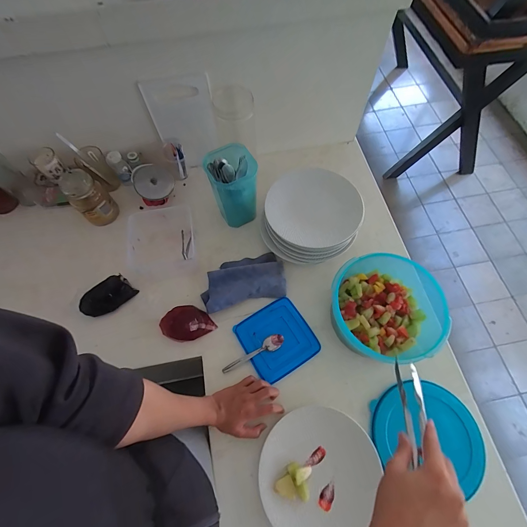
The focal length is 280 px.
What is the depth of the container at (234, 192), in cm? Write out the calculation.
Edge pixels: (223, 146), (252, 221)
True size ≈ 18.5 cm
Size in pixels = √((252 − 223)² + (221 − 146)²) = 80 px
Distance from the camera = focal length × true size ÷ size in pixels = 280 × 18.5 ÷ 80 = 64.8 cm
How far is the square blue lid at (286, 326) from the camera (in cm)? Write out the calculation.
Edge pixels: (258, 310), (296, 369)
True size ≈ 14.5 cm
Size in pixels = √((296 − 258)² + (369 − 310)²) = 70 px
Distance from the camera = focal length × true size ÷ size in pixels = 280 × 14.5 ÷ 70 = 58.0 cm
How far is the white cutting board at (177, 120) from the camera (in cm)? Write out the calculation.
Edge pixels: (173, 76), (188, 167)
True size ≈ 22.5 cm
Size in pixels = √((188 − 173)² + (167 − 76)²) = 92 px
Distance from the camera = focal length × true size ÷ size in pixels = 280 × 22.5 ÷ 92 = 68.5 cm
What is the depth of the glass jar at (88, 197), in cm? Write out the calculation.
Edge pixels: (63, 173), (114, 220)
True size ≈ 16.6 cm
Size in pixels = √((114 − 63)² + (220 − 173)²) = 69 px
Distance from the camera = focal length × true size ÷ size in pixels = 280 × 16.6 ÷ 69 = 67.4 cm
